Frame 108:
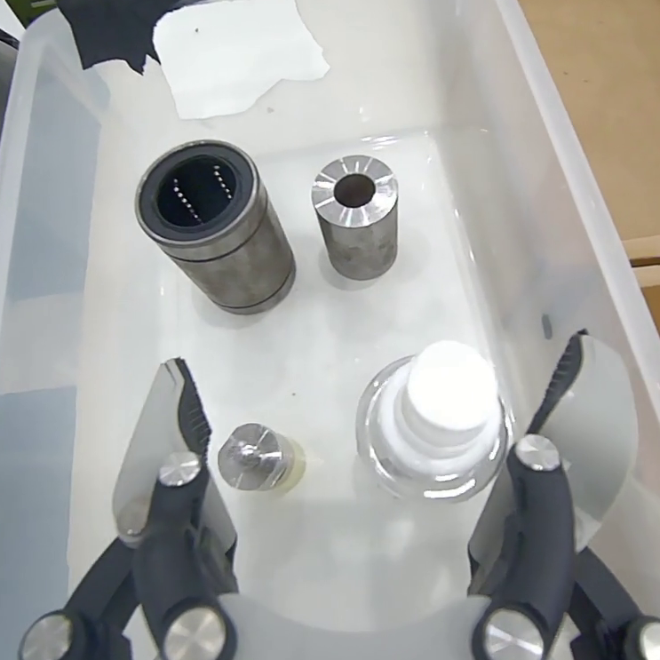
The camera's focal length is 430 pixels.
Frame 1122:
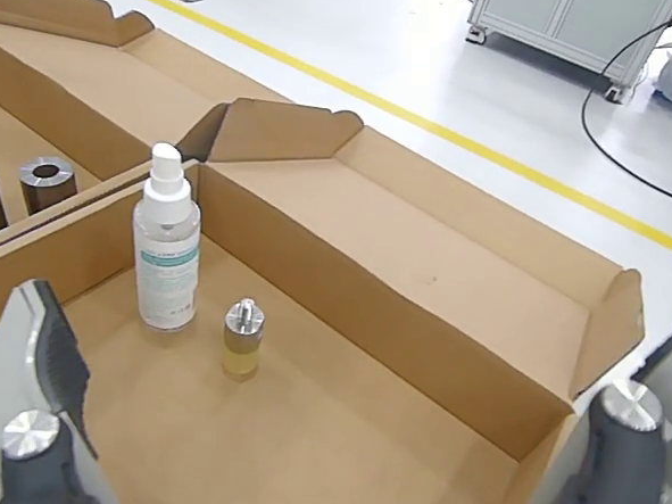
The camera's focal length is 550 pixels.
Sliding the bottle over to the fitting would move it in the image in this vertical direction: down.
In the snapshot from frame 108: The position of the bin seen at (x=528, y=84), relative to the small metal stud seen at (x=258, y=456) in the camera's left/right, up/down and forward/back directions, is 0.098 meters right, 0.133 meters up and 0.015 meters back.
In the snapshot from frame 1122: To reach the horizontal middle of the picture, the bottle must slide right.
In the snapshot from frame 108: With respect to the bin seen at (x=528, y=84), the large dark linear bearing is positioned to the left in the frame.
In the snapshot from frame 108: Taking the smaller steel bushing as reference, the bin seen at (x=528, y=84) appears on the right side in the photo.
